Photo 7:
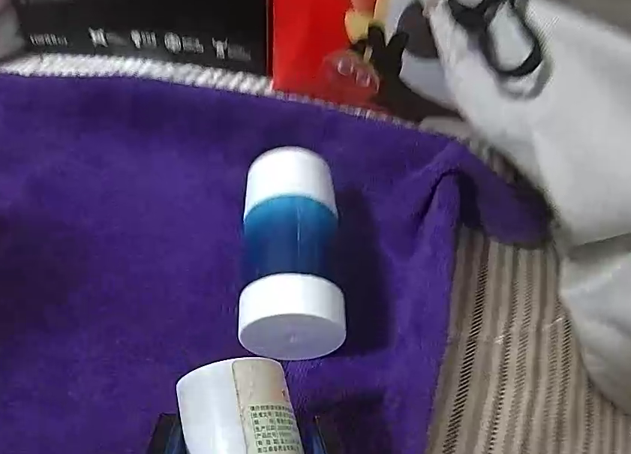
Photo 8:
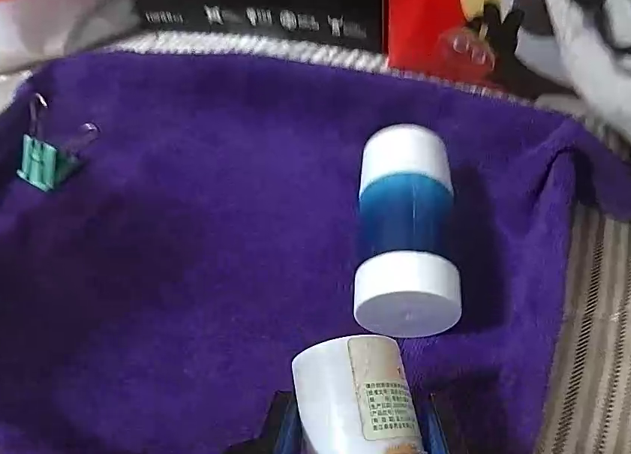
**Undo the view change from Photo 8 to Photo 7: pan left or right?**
left

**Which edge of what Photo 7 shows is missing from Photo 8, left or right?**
right

